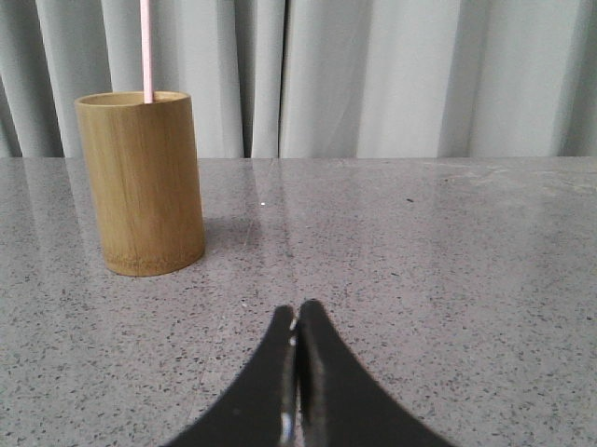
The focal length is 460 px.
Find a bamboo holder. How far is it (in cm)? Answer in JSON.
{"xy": [140, 151], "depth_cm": 31.1}
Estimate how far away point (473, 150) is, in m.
0.712
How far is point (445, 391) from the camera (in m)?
0.234
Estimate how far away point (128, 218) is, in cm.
32.8
